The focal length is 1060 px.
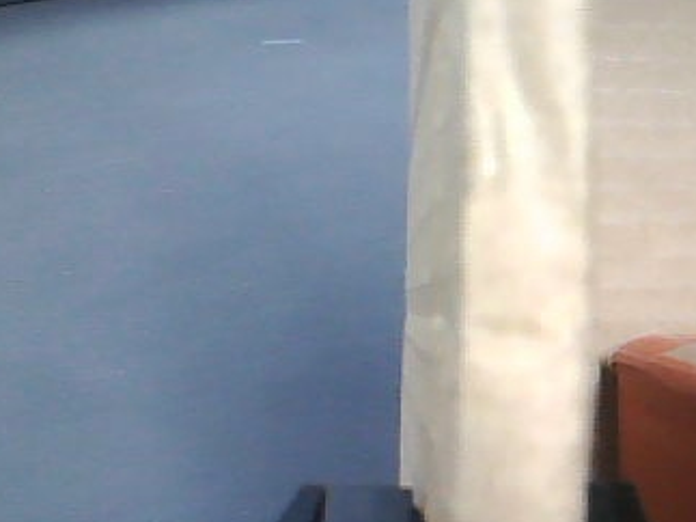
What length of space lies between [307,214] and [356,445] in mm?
182

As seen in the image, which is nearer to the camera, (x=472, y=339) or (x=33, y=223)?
(x=472, y=339)

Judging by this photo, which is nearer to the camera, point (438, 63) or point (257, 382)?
point (438, 63)

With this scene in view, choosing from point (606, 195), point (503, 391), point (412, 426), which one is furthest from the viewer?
point (606, 195)

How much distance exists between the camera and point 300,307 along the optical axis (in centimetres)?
65.6

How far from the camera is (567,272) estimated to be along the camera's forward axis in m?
0.092

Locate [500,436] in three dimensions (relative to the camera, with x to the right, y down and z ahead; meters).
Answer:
(0.013, 0.015, 0.091)

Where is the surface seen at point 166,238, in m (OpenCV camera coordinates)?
(-0.114, -0.014, 0.693)

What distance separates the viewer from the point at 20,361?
24.24 inches

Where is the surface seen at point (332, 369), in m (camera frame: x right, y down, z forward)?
(-0.009, 0.064, 0.627)

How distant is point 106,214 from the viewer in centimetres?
70.6

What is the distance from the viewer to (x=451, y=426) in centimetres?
9.4

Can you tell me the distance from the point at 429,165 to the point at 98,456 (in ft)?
1.630

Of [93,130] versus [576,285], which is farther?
[93,130]

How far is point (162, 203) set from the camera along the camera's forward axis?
716mm

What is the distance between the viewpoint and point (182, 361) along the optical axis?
2.042 feet

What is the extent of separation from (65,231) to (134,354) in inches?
4.38

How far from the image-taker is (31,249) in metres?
0.680

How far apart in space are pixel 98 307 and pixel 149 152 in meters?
0.142

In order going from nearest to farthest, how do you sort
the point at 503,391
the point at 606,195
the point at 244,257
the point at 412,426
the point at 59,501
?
the point at 503,391
the point at 412,426
the point at 606,195
the point at 59,501
the point at 244,257

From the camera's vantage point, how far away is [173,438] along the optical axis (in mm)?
587

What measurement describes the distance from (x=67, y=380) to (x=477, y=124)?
54.6cm

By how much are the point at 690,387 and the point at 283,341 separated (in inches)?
19.85
